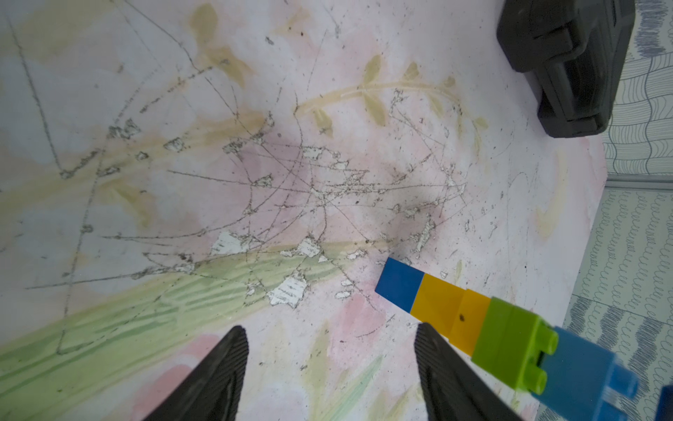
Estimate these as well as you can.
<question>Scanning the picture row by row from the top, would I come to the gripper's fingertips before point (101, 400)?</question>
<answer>Yes.</answer>
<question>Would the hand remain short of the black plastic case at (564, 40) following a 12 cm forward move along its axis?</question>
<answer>yes</answer>
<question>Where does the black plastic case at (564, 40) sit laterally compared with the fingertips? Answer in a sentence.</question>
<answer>The horizontal offset in the image from the tool tip to the black plastic case at (564, 40) is 24 cm right.</answer>
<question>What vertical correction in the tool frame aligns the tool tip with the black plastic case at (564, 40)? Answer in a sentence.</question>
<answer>The up/down move of the end effector in its own frame that lines it up with the black plastic case at (564, 40) is 12 cm up.</answer>
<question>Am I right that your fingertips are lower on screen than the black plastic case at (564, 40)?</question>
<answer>Yes.</answer>
